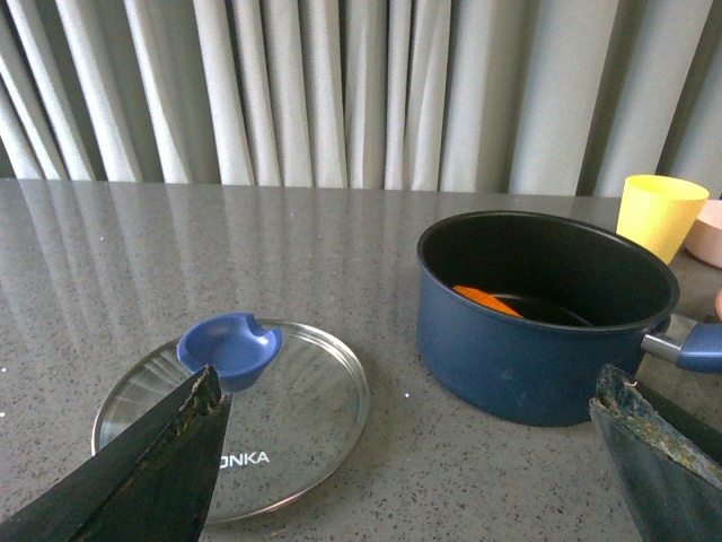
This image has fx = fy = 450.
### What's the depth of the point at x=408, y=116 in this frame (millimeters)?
Approx. 641 mm.

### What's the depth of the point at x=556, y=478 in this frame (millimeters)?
Approx. 256 mm.

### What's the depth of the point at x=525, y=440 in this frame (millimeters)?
Approx. 279 mm.

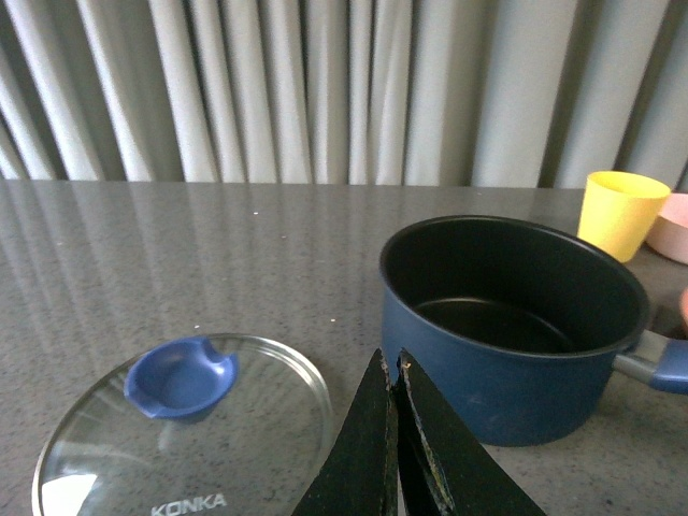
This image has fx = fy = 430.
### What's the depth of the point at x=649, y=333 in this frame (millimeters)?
Approx. 251 mm.

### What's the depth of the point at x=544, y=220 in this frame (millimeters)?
Approx. 567 mm.

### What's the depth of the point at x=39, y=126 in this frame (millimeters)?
Approx. 633 mm.

